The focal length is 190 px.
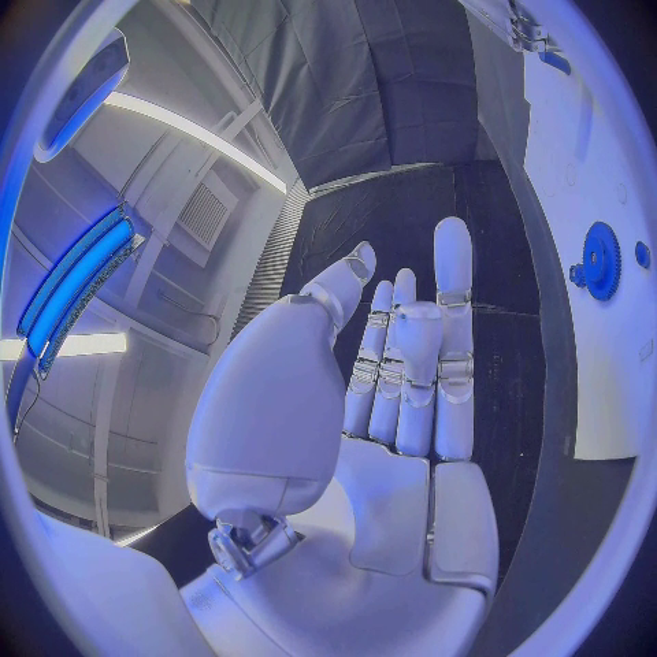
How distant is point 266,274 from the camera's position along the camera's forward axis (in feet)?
4.218

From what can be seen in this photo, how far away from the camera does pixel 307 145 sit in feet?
3.367

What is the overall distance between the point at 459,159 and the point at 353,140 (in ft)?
2.191

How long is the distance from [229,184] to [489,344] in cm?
237.0

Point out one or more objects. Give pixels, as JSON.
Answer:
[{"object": "palm", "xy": [392, 508]}]

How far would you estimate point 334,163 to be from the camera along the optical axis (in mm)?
1094

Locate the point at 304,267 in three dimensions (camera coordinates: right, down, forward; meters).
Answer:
(-0.166, -0.300, 1.090)

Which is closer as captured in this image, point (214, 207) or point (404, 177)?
point (404, 177)

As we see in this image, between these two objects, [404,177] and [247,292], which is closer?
[404,177]

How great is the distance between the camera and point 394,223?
2.879ft

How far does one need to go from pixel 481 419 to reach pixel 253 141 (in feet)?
9.266

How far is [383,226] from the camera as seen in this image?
35.57 inches

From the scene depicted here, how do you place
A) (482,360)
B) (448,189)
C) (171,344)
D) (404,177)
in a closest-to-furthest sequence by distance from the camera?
(482,360) < (448,189) < (404,177) < (171,344)

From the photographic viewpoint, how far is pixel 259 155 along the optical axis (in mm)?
1813

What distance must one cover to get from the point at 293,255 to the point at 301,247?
7.1 cm

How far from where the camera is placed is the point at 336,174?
1161 mm

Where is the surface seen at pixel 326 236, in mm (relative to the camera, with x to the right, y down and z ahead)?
(-34, -460, 1086)

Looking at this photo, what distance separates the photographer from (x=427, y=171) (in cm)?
88.4
